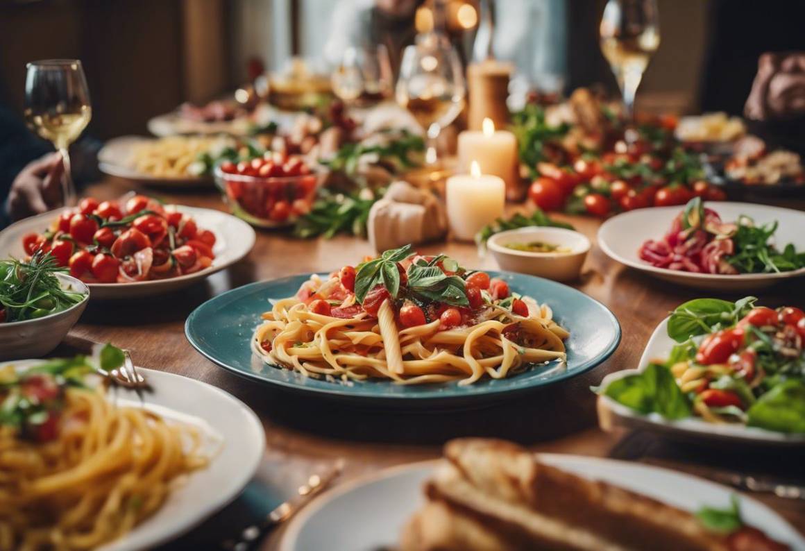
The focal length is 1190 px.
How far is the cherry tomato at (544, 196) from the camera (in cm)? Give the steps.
Edge pixels: (528, 194), (565, 194)
Actual span ≈ 4.6 cm
Span in pixels = 565 − 528 = 37 px
Distance from the camera = focal length × actual span ÷ span in pixels = 1190 × 4.6 ÷ 37 = 147.9 cm
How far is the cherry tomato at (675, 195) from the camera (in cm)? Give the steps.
Edge pixels: (654, 197), (692, 194)
Actual span ≈ 4.5 cm
Span in pixels = √((692 − 654)² + (197 − 194)²) = 38 px
Distance from the camera = focal length × actual span ÷ span in pixels = 1190 × 4.5 ÷ 38 = 140.9 cm
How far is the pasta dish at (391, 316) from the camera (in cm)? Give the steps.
Edge pixels: (261, 318), (568, 336)
Actual span ≈ 24.2 cm
Span in pixels = √((568 − 261)² + (336 − 318)²) = 308 px
Distance from the camera = focal length × actual span ÷ span in pixels = 1190 × 24.2 ÷ 308 = 93.5 cm
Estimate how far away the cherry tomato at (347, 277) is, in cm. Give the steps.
Edge pixels: (348, 265), (348, 292)
Actual span ≈ 2.2 cm
Span in pixels = 292 − 265 = 27 px
Distance from the camera = focal length × actual span ÷ span in pixels = 1190 × 2.2 ÷ 27 = 97.0 cm
